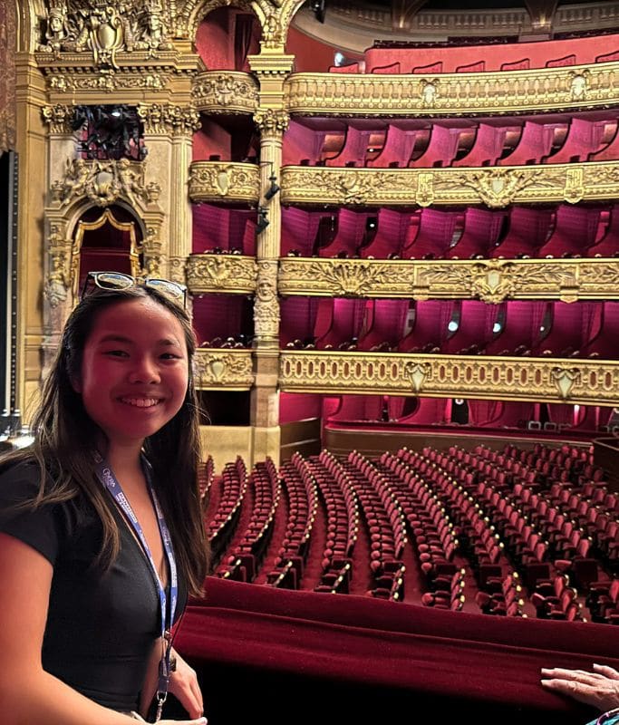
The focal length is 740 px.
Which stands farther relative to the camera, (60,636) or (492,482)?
(492,482)

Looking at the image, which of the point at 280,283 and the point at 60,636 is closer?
the point at 60,636

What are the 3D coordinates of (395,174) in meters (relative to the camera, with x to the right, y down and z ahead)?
(0.87, -1.91, 7.48)

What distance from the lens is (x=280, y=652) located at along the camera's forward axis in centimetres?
72

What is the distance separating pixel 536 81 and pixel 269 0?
2.79m

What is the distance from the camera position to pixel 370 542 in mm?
4297

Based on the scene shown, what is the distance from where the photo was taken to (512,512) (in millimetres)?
4207

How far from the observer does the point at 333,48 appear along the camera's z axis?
9352 mm

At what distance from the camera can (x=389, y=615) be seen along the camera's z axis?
80 centimetres

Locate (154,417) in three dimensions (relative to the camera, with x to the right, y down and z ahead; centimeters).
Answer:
(-13, 4, 60)

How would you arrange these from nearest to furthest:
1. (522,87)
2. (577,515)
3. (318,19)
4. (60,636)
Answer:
(60,636), (577,515), (522,87), (318,19)

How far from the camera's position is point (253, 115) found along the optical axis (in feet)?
24.8

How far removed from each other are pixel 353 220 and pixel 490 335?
2.02 meters

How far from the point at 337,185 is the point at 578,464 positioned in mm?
3625

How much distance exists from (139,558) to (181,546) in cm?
11

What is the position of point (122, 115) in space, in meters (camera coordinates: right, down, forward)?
(-1.90, -2.51, 7.50)

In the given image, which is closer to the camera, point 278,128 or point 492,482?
point 492,482

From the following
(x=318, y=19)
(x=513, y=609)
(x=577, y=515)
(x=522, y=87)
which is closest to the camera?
(x=513, y=609)

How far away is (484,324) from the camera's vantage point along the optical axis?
8164 mm

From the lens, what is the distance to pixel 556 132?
817 centimetres

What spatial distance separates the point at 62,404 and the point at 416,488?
4692 mm

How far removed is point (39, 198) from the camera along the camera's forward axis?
7.59 m

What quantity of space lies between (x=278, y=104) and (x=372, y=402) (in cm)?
347
